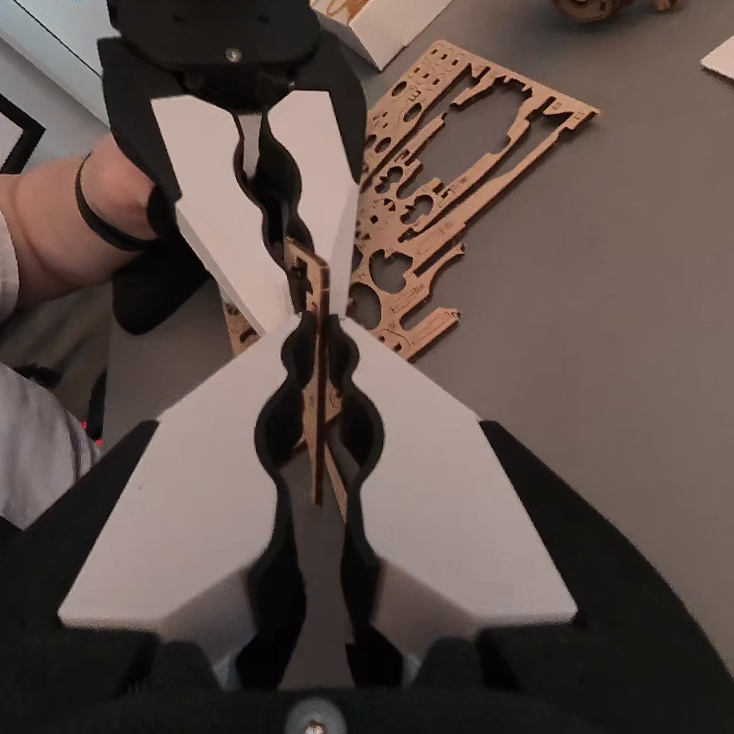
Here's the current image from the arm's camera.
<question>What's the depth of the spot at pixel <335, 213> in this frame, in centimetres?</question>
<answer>17.4</answer>
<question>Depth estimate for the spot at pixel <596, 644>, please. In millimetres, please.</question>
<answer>64</answer>
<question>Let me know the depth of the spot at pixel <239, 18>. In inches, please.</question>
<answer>7.5</answer>
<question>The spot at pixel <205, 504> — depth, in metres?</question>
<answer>0.078</answer>
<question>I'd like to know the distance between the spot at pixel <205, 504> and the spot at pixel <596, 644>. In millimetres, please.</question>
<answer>53</answer>
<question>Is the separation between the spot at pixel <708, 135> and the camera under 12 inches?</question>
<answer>yes</answer>
